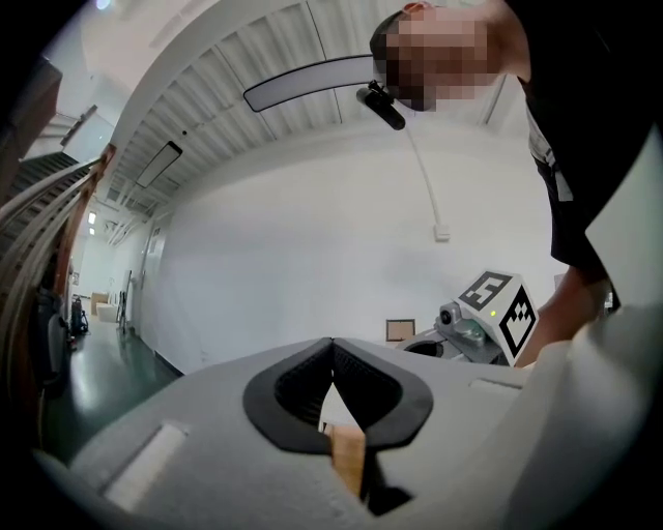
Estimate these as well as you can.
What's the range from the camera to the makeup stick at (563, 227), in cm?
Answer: This image doesn't seem to have a makeup stick in it.
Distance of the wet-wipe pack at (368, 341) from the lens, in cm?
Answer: No wet-wipe pack in view, so I can't say.
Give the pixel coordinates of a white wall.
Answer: (311, 238)
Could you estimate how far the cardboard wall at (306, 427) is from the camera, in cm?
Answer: I can't tell, because I don't see any cardboard wall.
